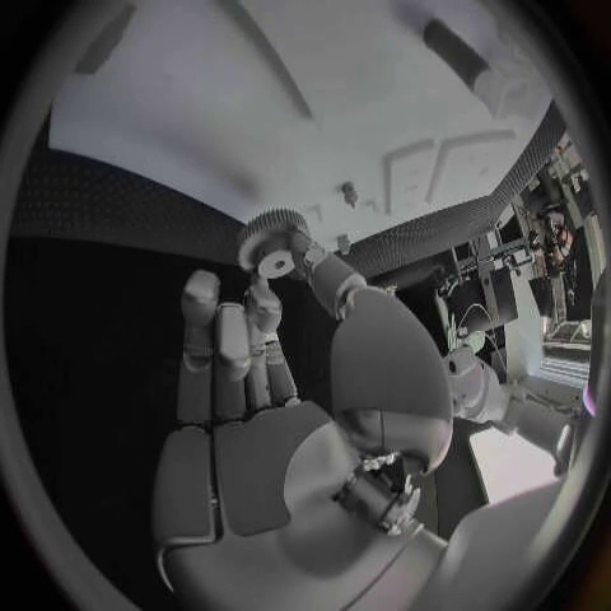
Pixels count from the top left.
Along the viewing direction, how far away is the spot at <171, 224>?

Close to 14.6 centimeters.

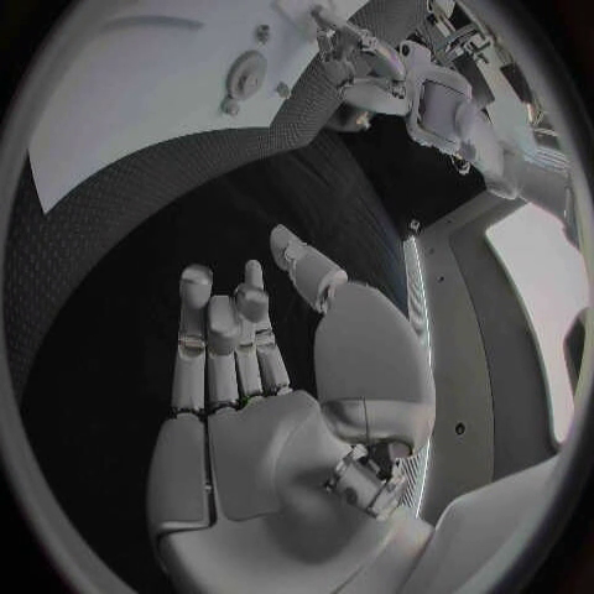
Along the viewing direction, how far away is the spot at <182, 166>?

Close to 18.9 centimeters.

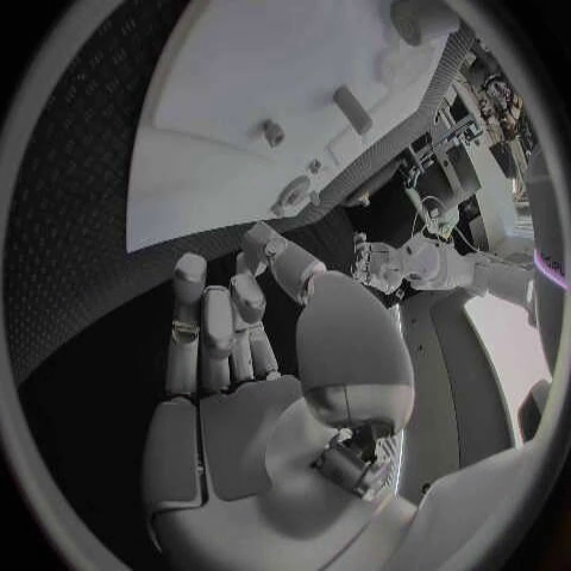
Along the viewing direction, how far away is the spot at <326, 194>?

Close to 46.0 centimeters.

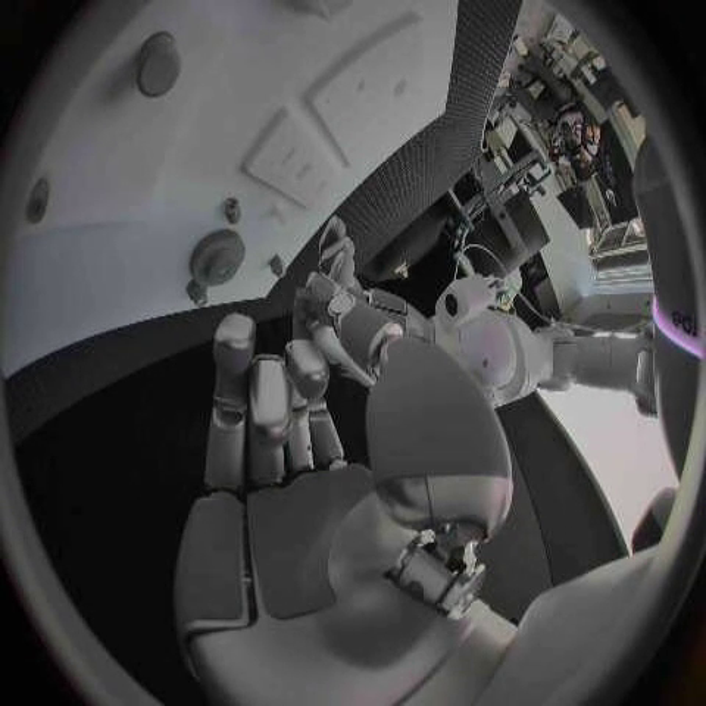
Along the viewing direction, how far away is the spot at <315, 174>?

Close to 17.4 centimeters.

